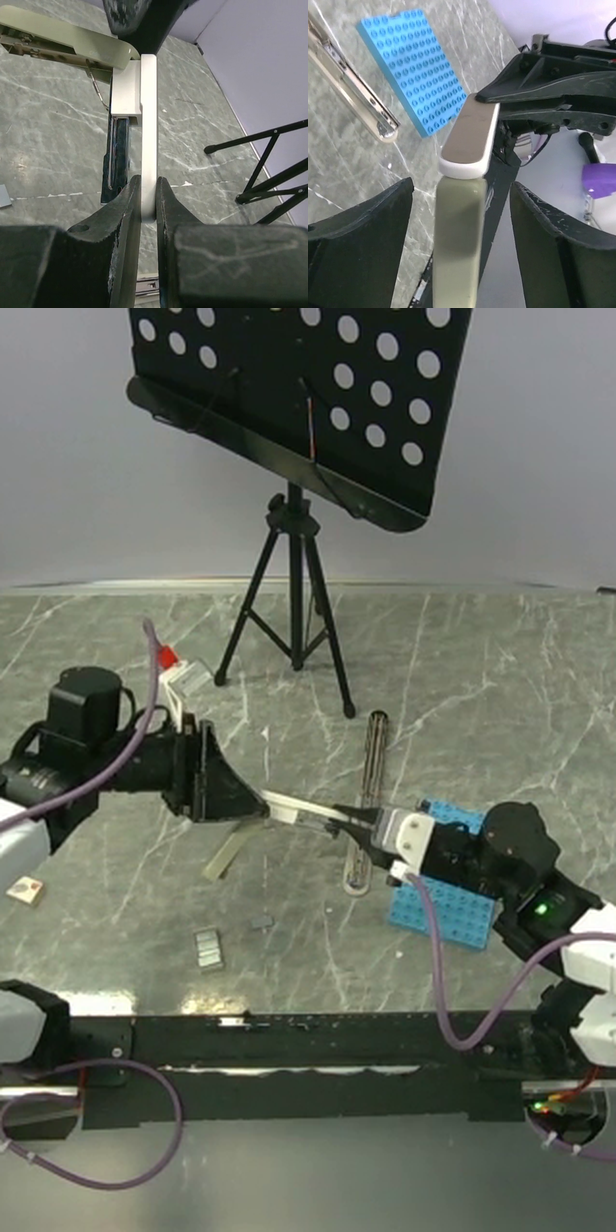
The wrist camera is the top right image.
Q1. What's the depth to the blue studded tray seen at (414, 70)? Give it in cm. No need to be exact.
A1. Roughly 40 centimeters.

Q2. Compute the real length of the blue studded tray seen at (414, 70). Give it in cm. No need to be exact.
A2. I'd say 19 centimeters.

